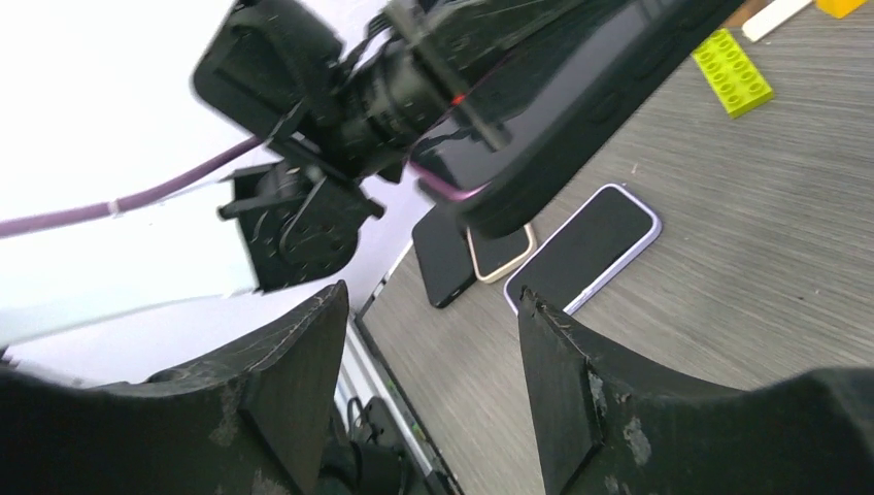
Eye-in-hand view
axial distance tip to the phone seen at (x=611, y=229) - 0.184m.
TCP to the white bar seen at (x=98, y=270) along tool axis - 0.053m.
the white bar seen at (x=98, y=270) lateral displacement - 0.173m left.
the phone seen at (x=611, y=229) lateral side - Right.
